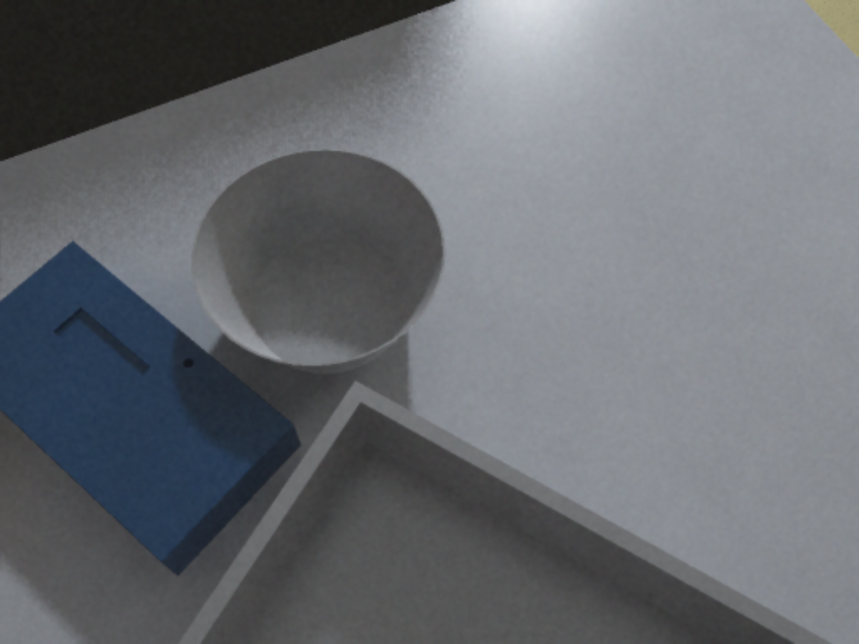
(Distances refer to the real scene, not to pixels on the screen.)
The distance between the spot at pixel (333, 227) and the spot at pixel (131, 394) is 15.1 cm.
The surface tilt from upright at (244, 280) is 21°.
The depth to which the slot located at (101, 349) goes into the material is 0.3 cm.
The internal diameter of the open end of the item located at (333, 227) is 12.7 cm.
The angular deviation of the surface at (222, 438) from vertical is 90°.
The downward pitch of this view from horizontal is 63°.
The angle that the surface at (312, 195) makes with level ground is 70°.
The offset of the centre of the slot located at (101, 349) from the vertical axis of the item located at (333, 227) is 12.0 cm.
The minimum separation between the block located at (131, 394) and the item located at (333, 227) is 1.5 cm.
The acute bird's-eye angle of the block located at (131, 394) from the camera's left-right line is 40°.
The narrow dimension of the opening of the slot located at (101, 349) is 1.9 cm.
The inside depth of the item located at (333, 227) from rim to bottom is 5.6 cm.
